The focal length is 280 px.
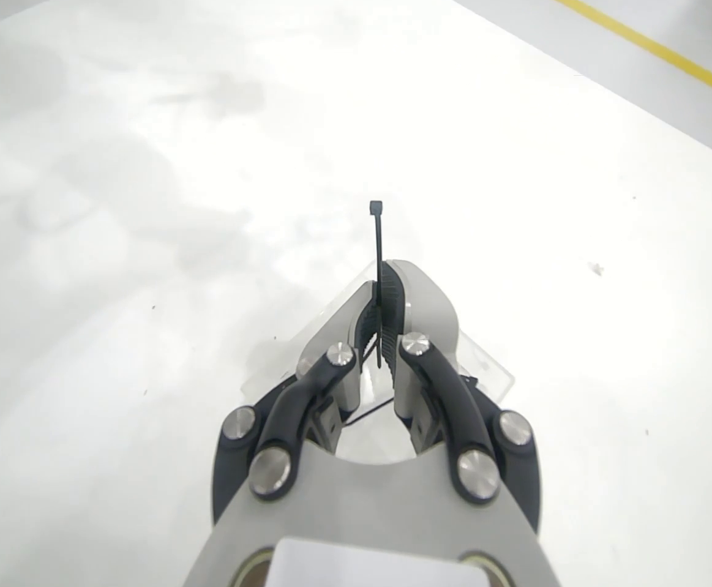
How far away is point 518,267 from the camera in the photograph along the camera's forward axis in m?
0.186

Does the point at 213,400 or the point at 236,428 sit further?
the point at 213,400

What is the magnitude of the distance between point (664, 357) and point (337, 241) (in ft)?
0.764

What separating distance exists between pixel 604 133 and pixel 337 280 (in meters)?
0.271

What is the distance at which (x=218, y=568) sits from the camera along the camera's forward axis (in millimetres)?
51

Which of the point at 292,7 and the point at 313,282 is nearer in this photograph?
the point at 313,282

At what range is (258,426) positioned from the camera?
0.075 meters

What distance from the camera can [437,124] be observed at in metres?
0.220

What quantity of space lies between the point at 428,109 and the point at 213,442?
0.943ft

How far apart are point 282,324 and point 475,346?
0.404 feet

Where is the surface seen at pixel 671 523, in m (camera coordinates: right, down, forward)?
(0.178, 0.129, 0.145)

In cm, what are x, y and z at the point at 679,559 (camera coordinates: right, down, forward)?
(17.7, 14.5, 14.1)

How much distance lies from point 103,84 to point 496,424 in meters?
0.351

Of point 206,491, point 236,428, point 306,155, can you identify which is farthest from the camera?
point 306,155

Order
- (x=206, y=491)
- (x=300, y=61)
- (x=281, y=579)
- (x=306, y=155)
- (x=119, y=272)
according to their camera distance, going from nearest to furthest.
(x=281, y=579)
(x=206, y=491)
(x=119, y=272)
(x=306, y=155)
(x=300, y=61)

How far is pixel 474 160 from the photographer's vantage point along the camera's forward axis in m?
0.210

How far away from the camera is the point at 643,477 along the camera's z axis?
0.496ft

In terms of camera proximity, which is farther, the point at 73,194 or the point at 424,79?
the point at 424,79

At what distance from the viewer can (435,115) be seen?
223 mm

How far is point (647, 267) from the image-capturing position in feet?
0.606

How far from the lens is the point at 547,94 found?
0.754 ft

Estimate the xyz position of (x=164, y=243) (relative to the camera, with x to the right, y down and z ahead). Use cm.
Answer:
(-12.5, -3.4, 19.0)

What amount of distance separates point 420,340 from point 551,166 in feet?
0.734
